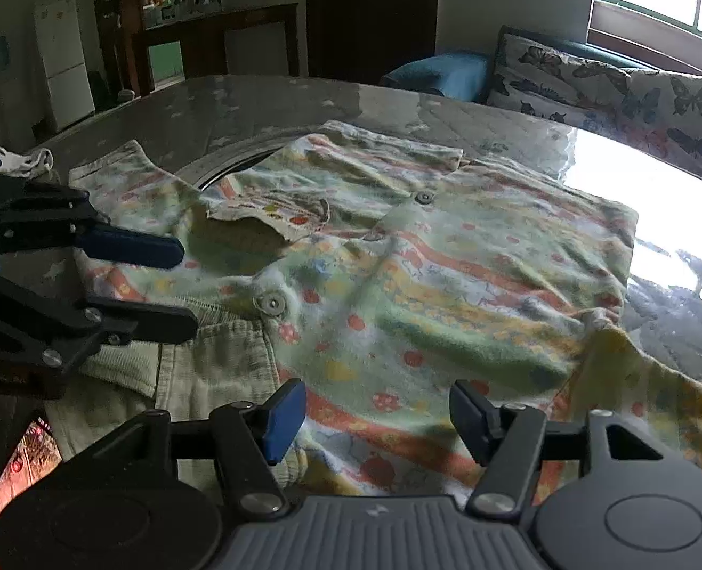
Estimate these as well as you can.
(1) how far away is pixel x=273, y=68 from the camera in this shot
Solution: 91 inches
(2) how far away is pixel x=295, y=369 from the camera in this shot
Solution: 7 inches
(3) how far away is pixel x=444, y=475 from the camera in this shot
Solution: 5 inches
(4) how far away is pixel x=263, y=176 from the camera in this shot
Solution: 13 inches
(5) how far away is pixel x=563, y=111 from the camera in this shot
Solution: 51 inches
(6) how far away is pixel x=495, y=265 from the camera in this shot
Solution: 9 inches
(7) What distance separates pixel x=444, y=475 from pixel x=273, y=68?
Solution: 107 inches
(8) How far is pixel x=263, y=176 away from pixel x=495, y=265?
Solution: 8 inches
